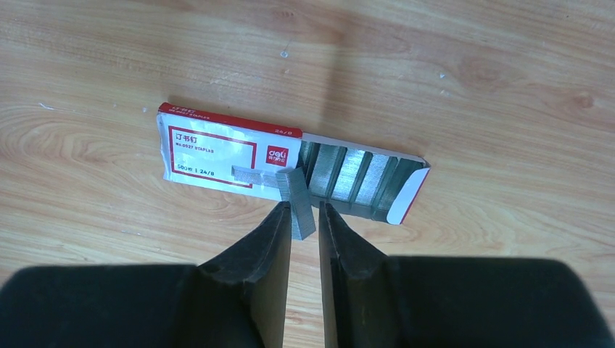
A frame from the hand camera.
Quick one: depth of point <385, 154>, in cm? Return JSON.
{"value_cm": 15.4}
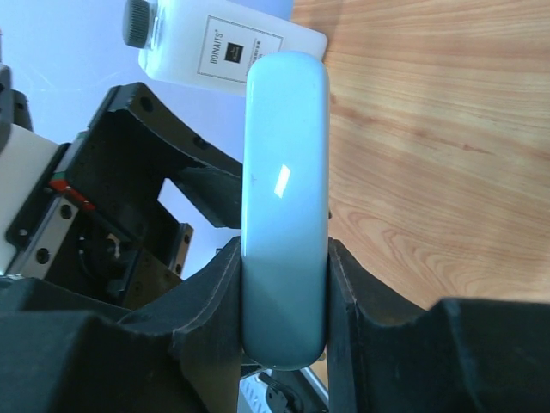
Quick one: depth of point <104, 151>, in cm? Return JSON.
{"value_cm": 16.4}
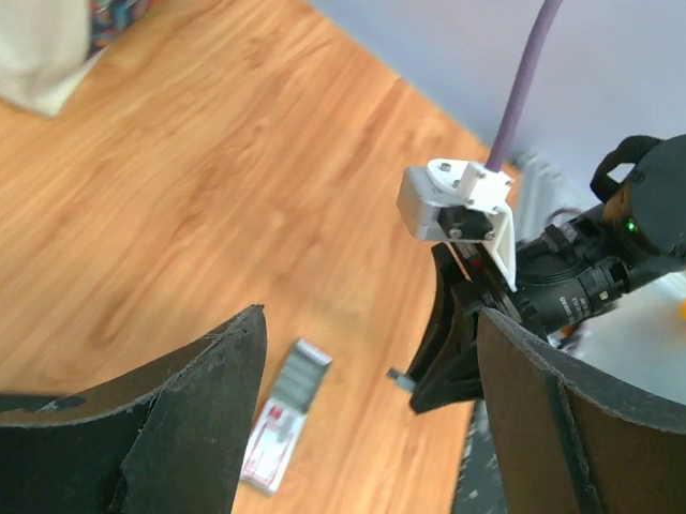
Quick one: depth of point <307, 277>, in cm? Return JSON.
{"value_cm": 48.8}
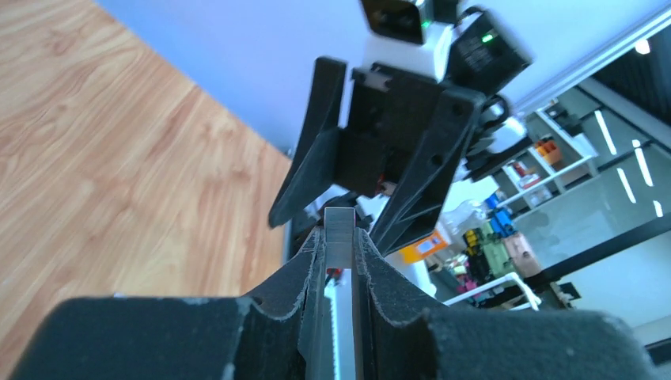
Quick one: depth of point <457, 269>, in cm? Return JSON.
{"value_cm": 378.6}
